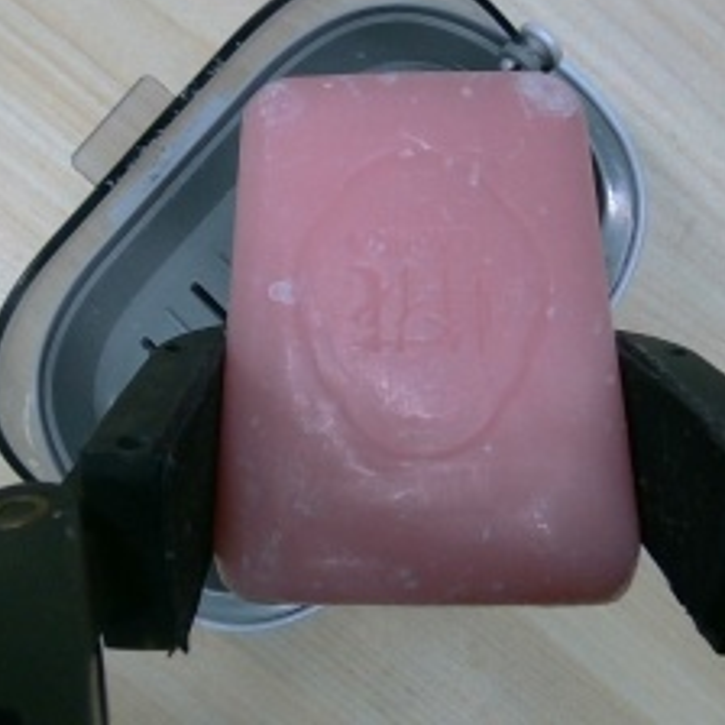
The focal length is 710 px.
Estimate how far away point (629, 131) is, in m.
0.177
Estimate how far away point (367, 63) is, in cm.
15.5
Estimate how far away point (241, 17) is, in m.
0.179
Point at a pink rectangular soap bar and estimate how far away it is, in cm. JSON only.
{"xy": [425, 474], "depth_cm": 8.4}
